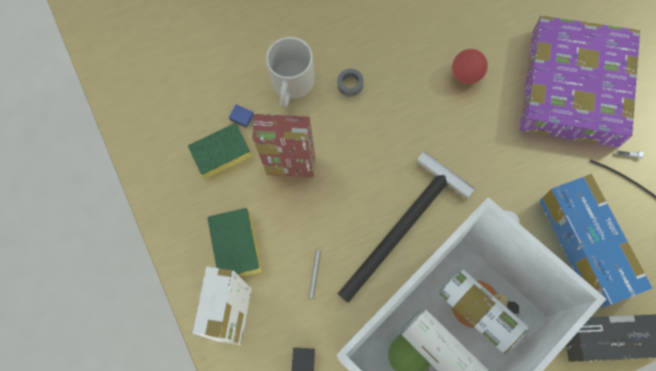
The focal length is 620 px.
how far is the box at (621,339) from the hammer at (408,220) in real life
A rough figure will do. -> 0.37 m
How far from the camera would you say the hammer at (408,220) is? A rough figure will do. -> 1.06 m
In this picture, how far from the camera is the box at (621,339)? A rough figure will do. -> 0.95 m
Tell me: the surface at (579,203) or the surface at (47,103), which is nearer the camera? -> the surface at (579,203)
